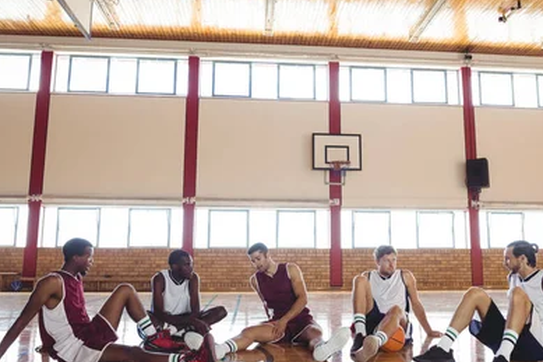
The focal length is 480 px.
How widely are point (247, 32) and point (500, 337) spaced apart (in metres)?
10.4

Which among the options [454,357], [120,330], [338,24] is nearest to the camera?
[454,357]

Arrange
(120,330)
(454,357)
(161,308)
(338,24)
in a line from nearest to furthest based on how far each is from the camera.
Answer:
(454,357), (161,308), (120,330), (338,24)

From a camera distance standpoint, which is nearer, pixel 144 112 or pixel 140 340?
pixel 140 340

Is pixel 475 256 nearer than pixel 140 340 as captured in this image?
No

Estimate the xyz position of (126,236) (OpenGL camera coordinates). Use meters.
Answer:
(-3.70, -1.44, -12.33)

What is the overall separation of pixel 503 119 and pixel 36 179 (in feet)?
40.2

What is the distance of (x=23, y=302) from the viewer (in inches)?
347

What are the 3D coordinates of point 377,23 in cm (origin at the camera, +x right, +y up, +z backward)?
(254, 375, -1129)

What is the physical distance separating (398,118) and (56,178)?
352 inches

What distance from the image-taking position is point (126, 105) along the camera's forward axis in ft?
41.2

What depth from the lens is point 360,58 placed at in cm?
1264

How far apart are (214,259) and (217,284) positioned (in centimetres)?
64

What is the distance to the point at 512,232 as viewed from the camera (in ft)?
41.3

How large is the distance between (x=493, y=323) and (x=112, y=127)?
36.4ft

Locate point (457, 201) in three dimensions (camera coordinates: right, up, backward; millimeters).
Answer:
(4928, -556, -12342)

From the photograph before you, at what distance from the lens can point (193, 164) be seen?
12284 millimetres

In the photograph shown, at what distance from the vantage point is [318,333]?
3808 millimetres

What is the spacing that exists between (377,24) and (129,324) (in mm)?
8985

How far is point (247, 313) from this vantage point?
6825 mm

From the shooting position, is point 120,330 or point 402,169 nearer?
point 120,330

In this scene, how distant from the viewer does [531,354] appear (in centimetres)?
309

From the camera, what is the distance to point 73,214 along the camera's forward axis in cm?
1229
